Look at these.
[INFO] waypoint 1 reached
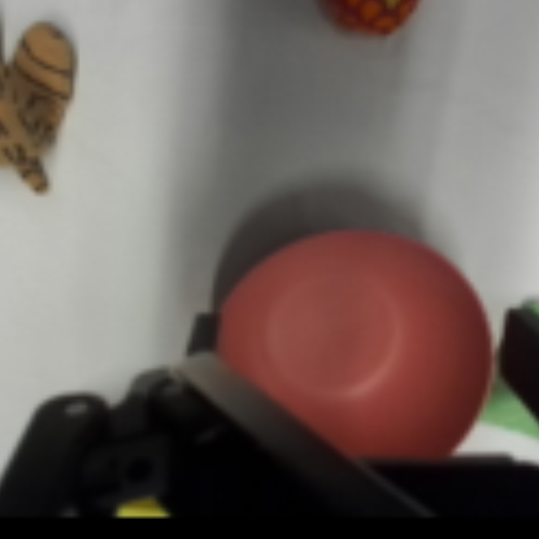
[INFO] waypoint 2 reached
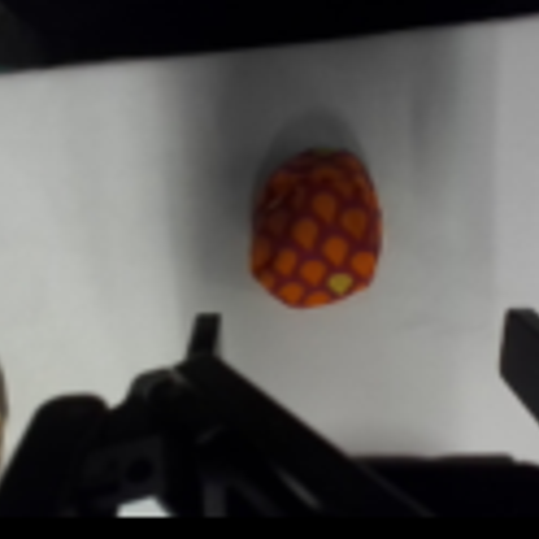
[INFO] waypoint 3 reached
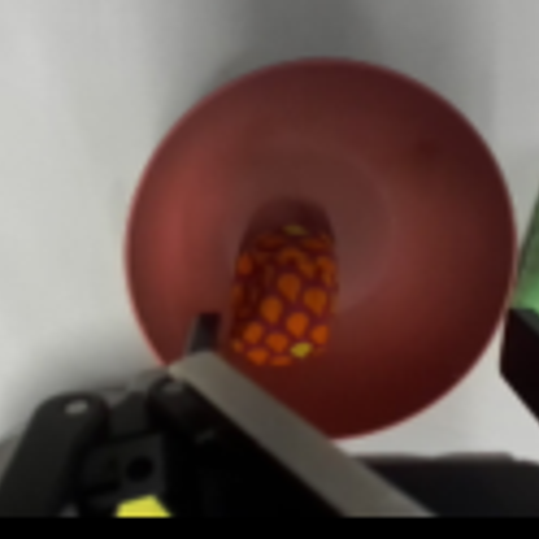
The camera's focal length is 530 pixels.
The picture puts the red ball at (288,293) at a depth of 25.1 cm.
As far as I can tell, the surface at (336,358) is 28.8 cm from the camera.
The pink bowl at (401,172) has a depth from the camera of 26.8 cm.
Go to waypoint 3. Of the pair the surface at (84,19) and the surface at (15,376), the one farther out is the surface at (15,376).
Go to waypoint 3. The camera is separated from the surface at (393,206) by 27.9 cm.
